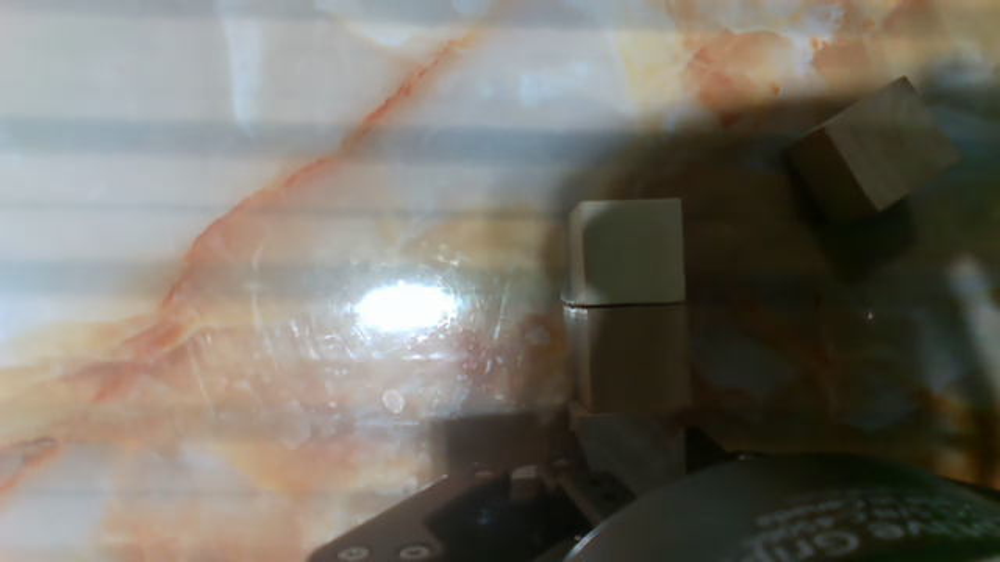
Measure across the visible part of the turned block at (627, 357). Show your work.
True size ≈ 3.0 cm
Opposite edges: (626, 306), (629, 412)
Size in the image = √((629 − 626)² + (412 − 306)²) = 106 px
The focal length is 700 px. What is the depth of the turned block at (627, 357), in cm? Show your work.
Distance = focal length × true size ÷ size in the image = 700 × 3.0 ÷ 106 = 19.8 cm
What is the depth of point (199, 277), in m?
0.225
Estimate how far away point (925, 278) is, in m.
0.235
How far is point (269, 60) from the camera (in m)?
0.229
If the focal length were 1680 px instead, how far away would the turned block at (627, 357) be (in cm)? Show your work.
Distance = focal length × true size ÷ size in the image = 1680 × 3.0 ÷ 106 = 47.5 cm
